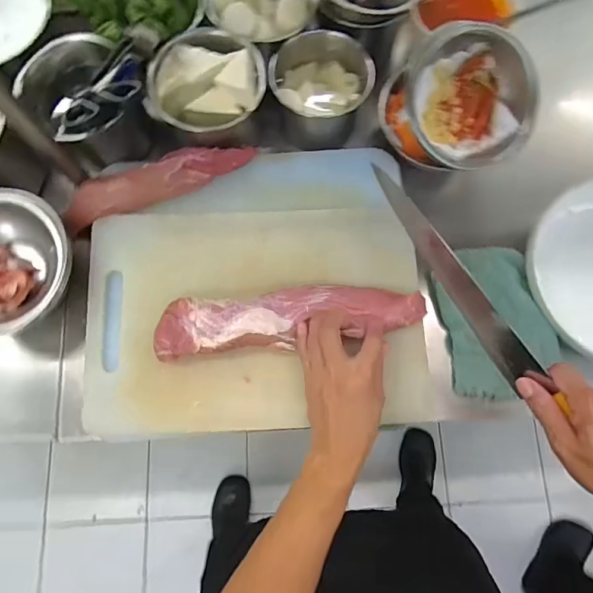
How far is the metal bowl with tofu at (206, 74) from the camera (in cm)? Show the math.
Edges: (146, 80), (266, 80)
Actual size ≈ 14.4 cm
Apparent size = 266 − 146 = 120 px
Focal length ≈ 420 px
Depth = focal length × actual size ÷ apparent size = 420 × 14.4 ÷ 120 = 50.4 cm
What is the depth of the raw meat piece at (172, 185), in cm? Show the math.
Edges: (64, 221), (256, 149)
Actual size ≈ 25.0 cm
Apparent size = √((256 − 64)² + (221 − 149)²) = 205 px
Depth = focal length × actual size ÷ apparent size = 420 × 25.0 ÷ 205 = 51.2 cm
